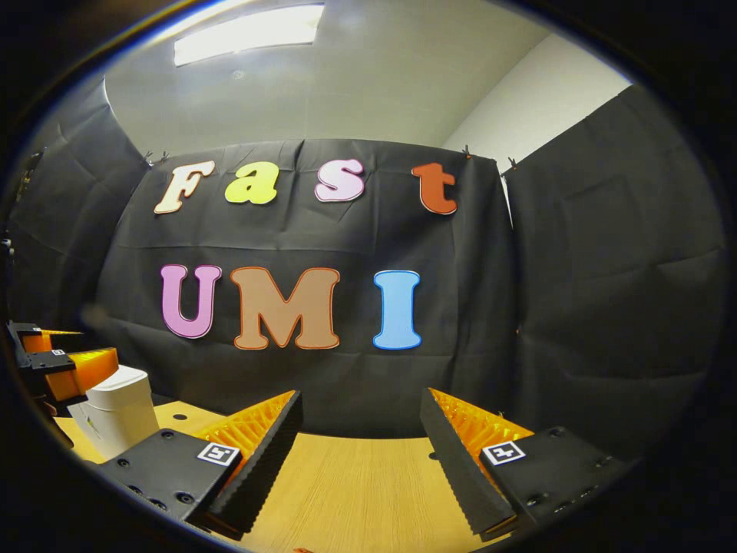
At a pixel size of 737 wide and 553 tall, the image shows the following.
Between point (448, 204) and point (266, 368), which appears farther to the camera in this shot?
point (448, 204)

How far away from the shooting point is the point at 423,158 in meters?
0.950

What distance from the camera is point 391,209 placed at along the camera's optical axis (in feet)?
2.820

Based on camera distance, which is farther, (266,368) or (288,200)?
(288,200)

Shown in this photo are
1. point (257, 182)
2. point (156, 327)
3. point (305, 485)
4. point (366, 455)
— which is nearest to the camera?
point (305, 485)

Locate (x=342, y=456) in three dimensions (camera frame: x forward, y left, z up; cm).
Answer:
(51.3, 6.4, -54.6)

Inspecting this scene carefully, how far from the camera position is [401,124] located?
162.2 centimetres

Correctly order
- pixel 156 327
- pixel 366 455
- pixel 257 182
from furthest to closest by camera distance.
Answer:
1. pixel 257 182
2. pixel 156 327
3. pixel 366 455

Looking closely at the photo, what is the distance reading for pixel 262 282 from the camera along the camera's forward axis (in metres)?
0.782

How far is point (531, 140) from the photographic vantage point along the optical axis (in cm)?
89.2

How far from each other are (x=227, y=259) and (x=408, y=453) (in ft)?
3.009

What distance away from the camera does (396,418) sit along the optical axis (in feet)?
2.205

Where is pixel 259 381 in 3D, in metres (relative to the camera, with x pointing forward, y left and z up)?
(0.710, 0.357, -0.385)

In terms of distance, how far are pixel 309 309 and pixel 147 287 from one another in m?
0.654

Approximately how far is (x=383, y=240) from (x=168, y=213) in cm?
88.2

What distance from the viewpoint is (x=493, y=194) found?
3.023ft

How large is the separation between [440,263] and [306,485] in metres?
0.823

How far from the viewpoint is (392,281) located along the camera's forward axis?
2.616ft

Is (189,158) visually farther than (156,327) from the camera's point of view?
Yes

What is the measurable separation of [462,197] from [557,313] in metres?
0.593

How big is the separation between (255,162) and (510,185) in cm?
108.6

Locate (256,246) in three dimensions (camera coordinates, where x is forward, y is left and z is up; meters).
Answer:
(0.817, 0.385, 0.128)

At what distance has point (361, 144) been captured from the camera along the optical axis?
3.165 ft
